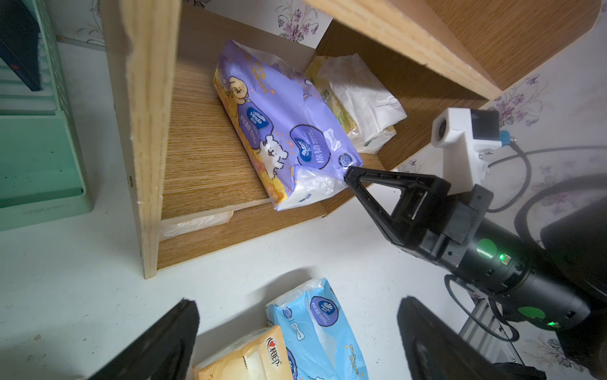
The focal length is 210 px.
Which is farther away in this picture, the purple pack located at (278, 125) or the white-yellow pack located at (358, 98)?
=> white-yellow pack
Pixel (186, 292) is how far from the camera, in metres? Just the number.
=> 0.275
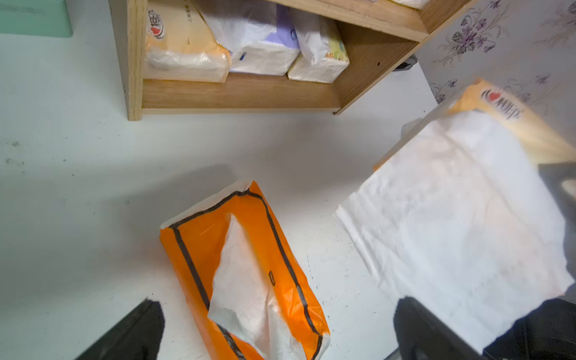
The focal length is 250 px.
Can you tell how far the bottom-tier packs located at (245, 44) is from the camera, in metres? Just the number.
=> 0.272
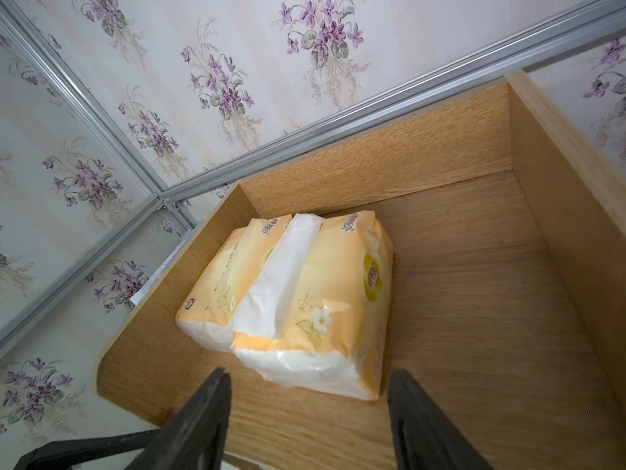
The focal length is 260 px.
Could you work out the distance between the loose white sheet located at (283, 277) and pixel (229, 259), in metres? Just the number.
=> 0.102
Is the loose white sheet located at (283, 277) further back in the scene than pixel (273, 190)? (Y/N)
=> N
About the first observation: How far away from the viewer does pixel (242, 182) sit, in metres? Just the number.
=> 0.189
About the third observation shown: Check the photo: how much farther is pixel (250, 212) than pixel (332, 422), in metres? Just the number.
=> 0.204
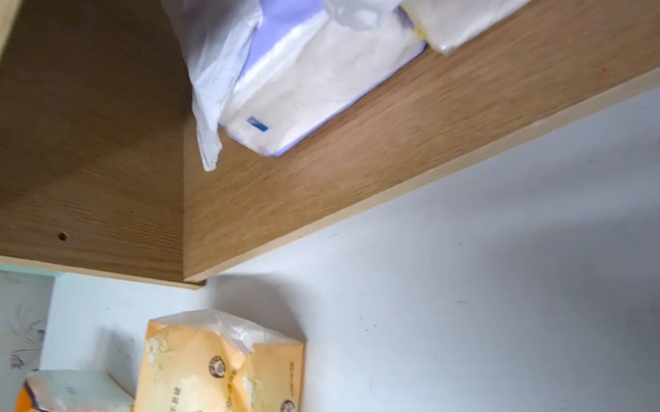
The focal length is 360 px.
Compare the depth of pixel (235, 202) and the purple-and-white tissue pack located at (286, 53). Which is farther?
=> pixel (235, 202)
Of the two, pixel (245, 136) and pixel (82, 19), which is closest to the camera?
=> pixel (245, 136)
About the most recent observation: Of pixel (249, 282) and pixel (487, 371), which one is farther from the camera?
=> pixel (249, 282)
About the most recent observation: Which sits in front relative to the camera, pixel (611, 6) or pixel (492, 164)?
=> pixel (611, 6)
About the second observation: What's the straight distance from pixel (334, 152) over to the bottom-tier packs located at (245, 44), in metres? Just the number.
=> 0.209
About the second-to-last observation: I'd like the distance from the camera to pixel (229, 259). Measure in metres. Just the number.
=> 0.270
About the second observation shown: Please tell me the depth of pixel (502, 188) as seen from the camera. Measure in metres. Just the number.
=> 0.141
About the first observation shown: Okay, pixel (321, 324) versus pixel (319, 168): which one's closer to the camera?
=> pixel (319, 168)
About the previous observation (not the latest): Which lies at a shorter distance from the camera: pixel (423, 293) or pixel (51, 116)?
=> pixel (423, 293)
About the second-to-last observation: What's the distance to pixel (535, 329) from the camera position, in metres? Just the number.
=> 0.153
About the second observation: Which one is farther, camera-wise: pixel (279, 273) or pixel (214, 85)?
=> pixel (214, 85)
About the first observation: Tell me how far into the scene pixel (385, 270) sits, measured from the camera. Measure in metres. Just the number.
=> 0.485
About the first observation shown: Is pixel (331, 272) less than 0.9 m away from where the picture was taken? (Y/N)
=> Y
